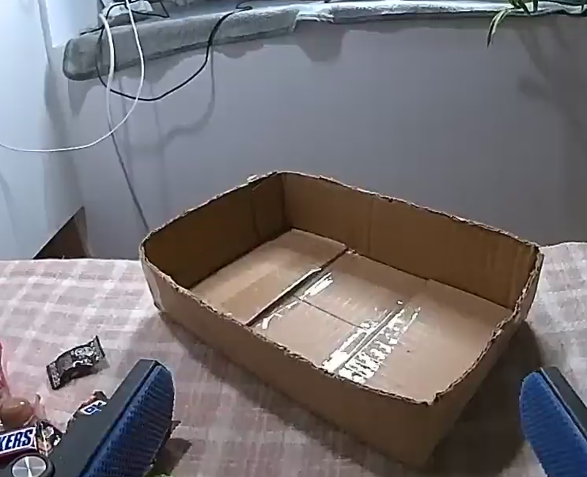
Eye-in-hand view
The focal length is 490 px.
Q: Looking at this photo, what's the depth of the point at column 548, row 365? No need to be exact.
A: Approximately 290 mm
Q: Tell me the distance from the viewpoint to the point at column 246, row 13. No need to be exact.
A: Approximately 695 mm
Q: Which is the more distant of the point at column 258, row 10 and the point at column 482, row 281?
A: The point at column 258, row 10
Q: Identify the one closer to the camera: the point at column 395, row 189 or the point at column 582, row 324.
A: The point at column 582, row 324
Q: Find the distance between the point at column 93, row 179 and the camera. No need to be exact.
A: Approximately 883 mm
